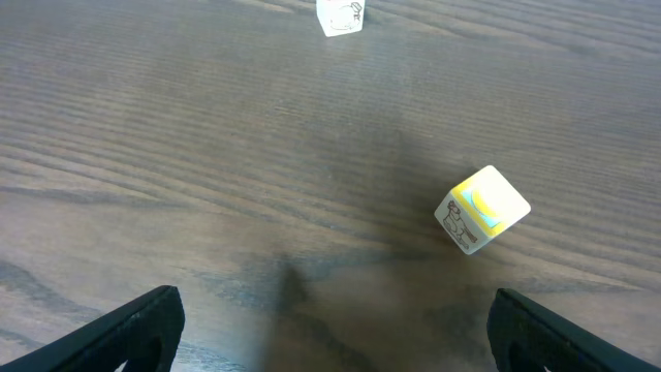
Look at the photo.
<question>How far should the jaws open to grab the white block at (482, 207) (m)? Tell me briefly.</question>
<answer>Just about 0.040 m.</answer>
<question>Estimate how far from the lens the white block at (482, 207) is. Report lengths in m. Tell me briefly.</question>
<answer>About 0.163 m from the camera.</answer>
